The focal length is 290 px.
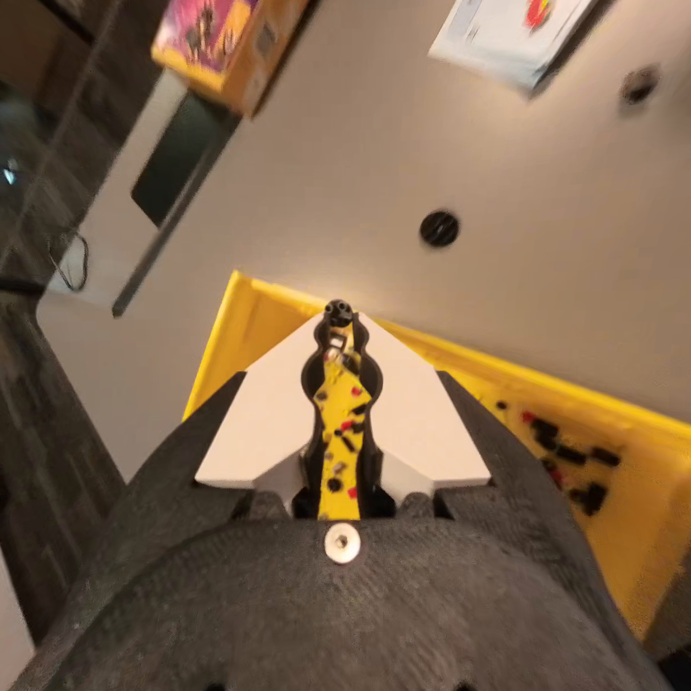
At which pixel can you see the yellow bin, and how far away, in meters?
[239,337], 0.223 meters

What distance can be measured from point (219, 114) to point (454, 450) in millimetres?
457

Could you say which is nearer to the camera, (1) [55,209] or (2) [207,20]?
(2) [207,20]

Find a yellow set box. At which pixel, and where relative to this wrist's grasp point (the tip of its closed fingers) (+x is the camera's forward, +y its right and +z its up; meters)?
(220,49), offset (0.143, -0.127, 0.286)

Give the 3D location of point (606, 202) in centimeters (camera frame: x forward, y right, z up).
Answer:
(21.0, 18.9, 10.3)

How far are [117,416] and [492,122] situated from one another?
1.752ft

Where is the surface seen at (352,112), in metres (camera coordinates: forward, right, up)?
(0.289, 0.007, 0.232)

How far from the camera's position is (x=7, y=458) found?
74.41 inches

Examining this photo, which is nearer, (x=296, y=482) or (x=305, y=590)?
(x=305, y=590)

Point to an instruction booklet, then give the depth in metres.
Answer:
(519, 41), 0.227 metres

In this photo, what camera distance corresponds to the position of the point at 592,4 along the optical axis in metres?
0.211

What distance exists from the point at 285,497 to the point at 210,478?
18 millimetres

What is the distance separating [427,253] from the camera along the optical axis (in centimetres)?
25.5

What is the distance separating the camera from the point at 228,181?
0.345 meters

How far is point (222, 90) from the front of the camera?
0.299 metres

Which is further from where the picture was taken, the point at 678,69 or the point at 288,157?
the point at 288,157

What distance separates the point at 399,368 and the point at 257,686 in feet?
0.250

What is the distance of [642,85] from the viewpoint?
19.9 cm

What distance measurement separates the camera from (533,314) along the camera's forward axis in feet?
0.731

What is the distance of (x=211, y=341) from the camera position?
20.6 centimetres
